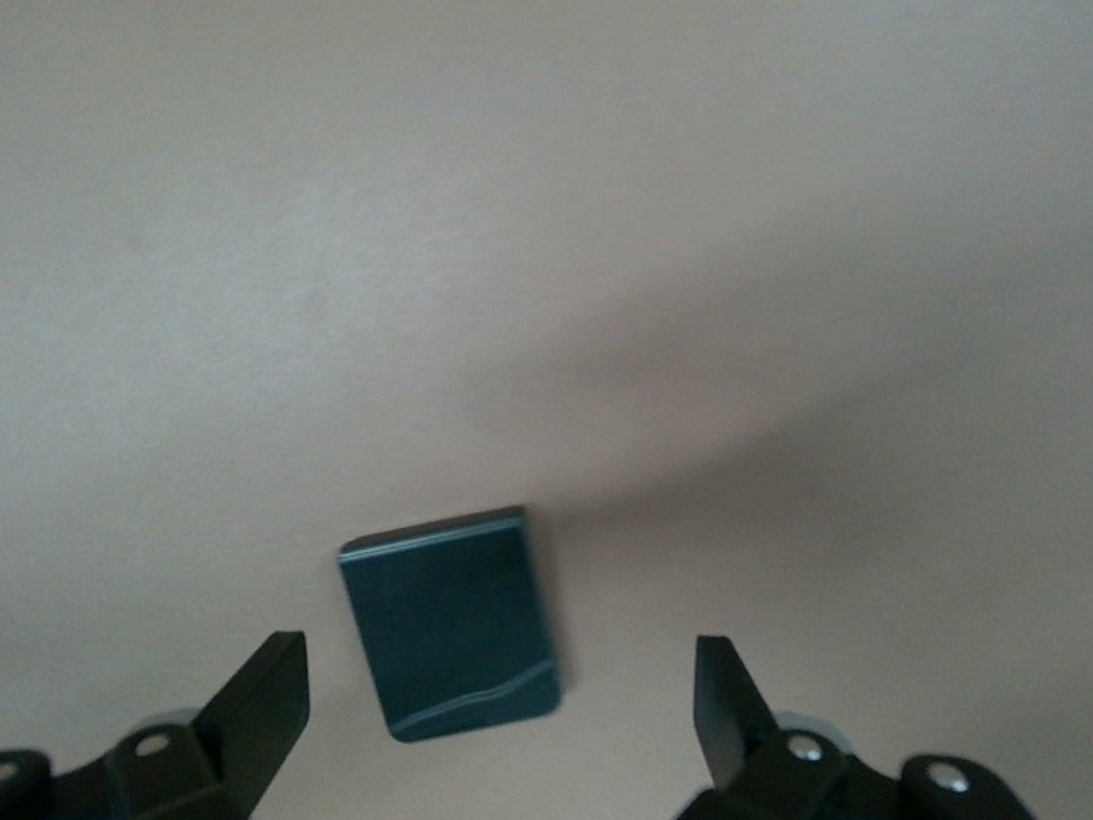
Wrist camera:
Operator: Edge to edge, how wide is the black phone at 451,624?
Robot: 2.9 in
